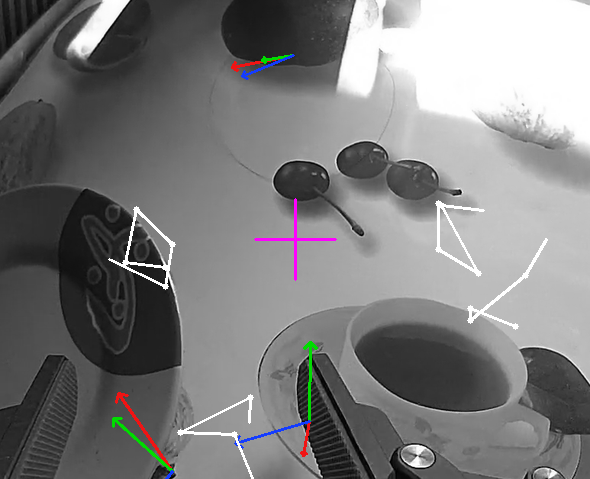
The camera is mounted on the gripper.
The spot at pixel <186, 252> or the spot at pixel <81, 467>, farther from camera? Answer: spot at pixel <186, 252>
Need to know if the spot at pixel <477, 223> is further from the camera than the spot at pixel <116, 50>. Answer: Nope.
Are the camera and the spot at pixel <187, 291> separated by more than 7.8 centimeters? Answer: Yep.
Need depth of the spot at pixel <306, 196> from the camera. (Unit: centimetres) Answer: 17.4
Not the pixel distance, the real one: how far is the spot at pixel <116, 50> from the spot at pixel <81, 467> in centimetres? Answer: 21.4
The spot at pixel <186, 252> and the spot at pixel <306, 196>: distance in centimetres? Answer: 4.9
